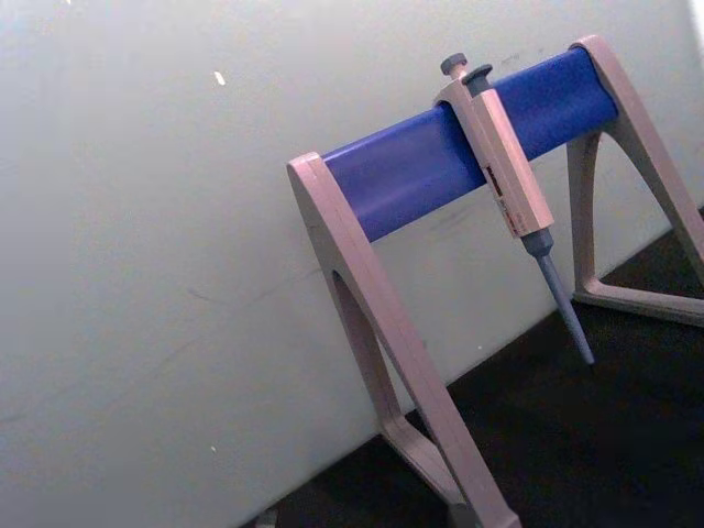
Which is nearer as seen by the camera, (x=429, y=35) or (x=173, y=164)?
(x=173, y=164)

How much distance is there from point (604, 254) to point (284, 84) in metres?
0.390

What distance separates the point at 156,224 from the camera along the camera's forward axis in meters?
0.340

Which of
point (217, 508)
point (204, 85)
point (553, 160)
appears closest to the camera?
point (204, 85)

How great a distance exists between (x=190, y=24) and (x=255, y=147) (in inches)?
3.97

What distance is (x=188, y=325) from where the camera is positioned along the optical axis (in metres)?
0.360

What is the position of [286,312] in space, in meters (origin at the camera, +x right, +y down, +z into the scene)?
(-0.060, 0.049, 0.386)

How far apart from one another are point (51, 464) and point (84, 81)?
0.295 meters

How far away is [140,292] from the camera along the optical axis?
0.343 meters

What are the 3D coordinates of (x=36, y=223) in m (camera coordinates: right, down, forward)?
(-0.230, -0.024, 0.311)

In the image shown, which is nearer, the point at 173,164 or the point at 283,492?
the point at 173,164

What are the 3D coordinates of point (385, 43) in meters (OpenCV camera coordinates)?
(0.028, -0.189, 0.380)

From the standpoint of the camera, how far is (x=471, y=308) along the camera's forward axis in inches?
17.57

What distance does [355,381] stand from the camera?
415 millimetres

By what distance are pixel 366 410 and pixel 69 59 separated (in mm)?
380

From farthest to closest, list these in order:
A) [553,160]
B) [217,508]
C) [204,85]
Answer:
[553,160] → [217,508] → [204,85]

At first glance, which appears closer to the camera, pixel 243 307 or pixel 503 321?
pixel 243 307

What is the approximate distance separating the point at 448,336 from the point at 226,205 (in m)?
0.251

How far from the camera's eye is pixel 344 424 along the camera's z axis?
41.9 centimetres

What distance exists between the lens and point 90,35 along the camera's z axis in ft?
0.997

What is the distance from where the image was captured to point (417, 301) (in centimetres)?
42.6

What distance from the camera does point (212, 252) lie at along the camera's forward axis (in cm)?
35.8

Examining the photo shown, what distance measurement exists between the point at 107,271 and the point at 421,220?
27.3 centimetres
